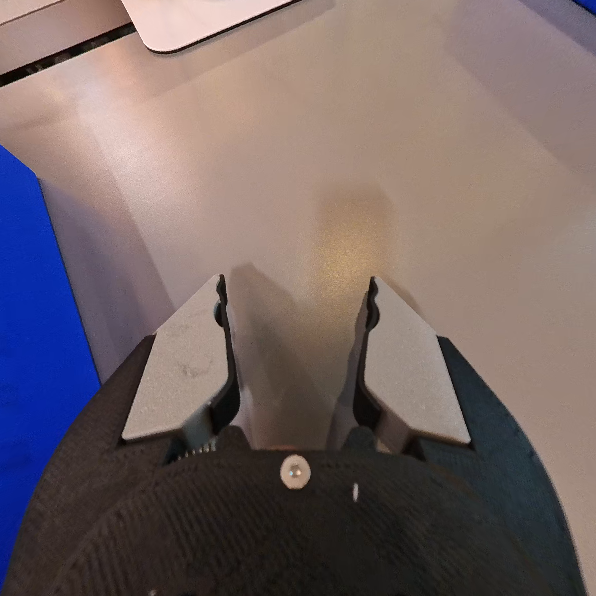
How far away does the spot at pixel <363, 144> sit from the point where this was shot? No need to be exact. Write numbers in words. Nineteen centimetres.
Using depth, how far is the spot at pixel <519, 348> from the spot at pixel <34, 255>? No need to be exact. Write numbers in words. Twenty-nine centimetres.
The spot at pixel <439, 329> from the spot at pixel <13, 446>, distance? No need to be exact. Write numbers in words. Twenty centimetres.
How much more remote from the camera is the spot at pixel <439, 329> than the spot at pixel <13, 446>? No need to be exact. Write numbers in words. Six centimetres.
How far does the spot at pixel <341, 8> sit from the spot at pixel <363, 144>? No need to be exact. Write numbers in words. Seventeen centimetres.
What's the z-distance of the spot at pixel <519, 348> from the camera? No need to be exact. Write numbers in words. Fourteen centimetres.
